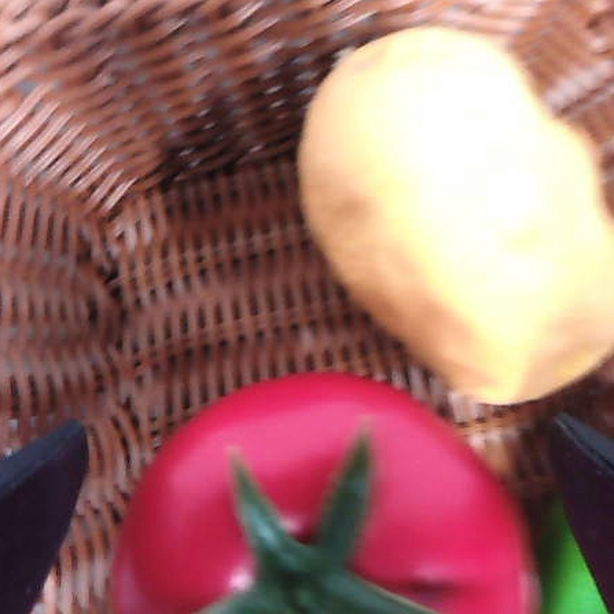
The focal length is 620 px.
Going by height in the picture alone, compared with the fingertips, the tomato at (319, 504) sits lower.
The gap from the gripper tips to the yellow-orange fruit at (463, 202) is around 5.7 centimeters.
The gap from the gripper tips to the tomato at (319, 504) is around 1.4 centimeters.
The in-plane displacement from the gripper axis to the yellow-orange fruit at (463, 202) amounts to 2.9 centimeters right and 4.1 centimeters up.
